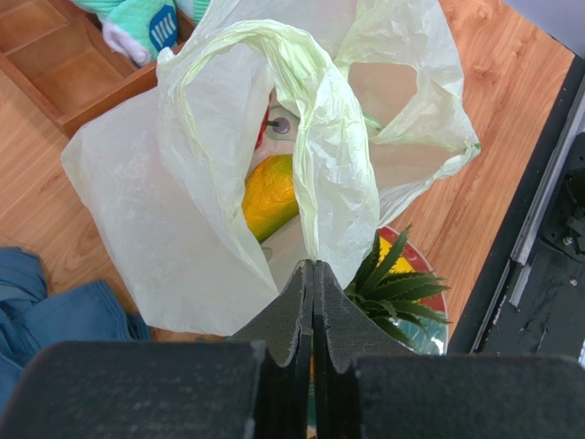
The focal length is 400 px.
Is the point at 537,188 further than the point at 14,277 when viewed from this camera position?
Yes

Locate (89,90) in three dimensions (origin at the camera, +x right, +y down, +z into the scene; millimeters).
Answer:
(-218, -139, 438)

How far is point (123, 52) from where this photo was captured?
40.3 cm

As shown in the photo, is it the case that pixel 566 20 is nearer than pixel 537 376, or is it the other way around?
pixel 537 376

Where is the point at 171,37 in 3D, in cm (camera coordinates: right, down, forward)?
(-13.1, -19.8, 43.9)

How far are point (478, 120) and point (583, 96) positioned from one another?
0.212m

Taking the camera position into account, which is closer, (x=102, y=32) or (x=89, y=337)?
(x=89, y=337)

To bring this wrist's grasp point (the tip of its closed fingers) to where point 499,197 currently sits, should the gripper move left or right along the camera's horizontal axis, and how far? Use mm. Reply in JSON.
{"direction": "right", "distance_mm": 265}

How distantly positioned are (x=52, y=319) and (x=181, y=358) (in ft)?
1.197

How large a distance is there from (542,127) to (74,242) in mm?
621

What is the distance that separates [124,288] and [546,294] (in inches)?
19.15

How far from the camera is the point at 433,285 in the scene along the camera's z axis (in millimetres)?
247

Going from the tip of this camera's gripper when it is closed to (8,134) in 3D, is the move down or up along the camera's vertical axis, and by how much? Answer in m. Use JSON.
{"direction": "up", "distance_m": 0.106}

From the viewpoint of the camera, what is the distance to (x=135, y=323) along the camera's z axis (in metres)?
0.364

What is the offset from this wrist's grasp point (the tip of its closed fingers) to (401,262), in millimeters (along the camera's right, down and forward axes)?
(102, 23, 243)

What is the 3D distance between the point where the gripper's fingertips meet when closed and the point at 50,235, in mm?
341

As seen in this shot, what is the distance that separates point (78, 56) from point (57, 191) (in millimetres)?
157

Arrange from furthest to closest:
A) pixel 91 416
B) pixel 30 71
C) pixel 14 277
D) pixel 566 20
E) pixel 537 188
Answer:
pixel 566 20, pixel 537 188, pixel 30 71, pixel 14 277, pixel 91 416

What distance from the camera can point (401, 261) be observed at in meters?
0.394

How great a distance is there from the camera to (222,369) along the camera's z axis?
3.3 cm

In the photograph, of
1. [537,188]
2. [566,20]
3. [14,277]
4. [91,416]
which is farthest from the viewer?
[566,20]

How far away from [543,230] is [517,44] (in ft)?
1.007

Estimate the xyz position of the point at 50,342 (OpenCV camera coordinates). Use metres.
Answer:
(-0.199, 0.102, 0.334)

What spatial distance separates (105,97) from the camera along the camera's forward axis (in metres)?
0.394

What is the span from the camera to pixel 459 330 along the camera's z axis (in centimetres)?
44.7

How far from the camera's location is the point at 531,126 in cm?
55.3

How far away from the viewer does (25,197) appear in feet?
1.305
